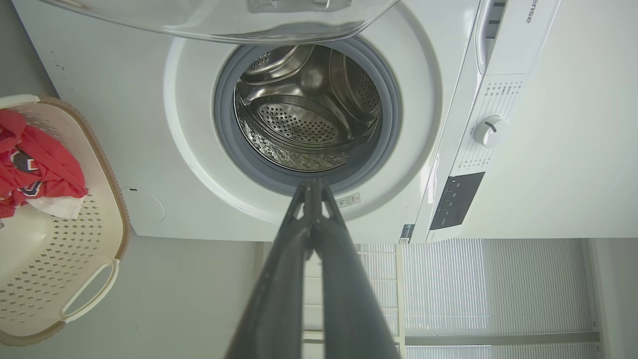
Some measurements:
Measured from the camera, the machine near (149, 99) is 42.5 cm away.
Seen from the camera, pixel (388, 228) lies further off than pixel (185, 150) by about 8.7 cm.
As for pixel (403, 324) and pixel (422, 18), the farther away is pixel (403, 324).
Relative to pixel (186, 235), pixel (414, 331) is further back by 118.0 cm.
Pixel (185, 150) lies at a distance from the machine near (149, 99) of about 11.1 cm.
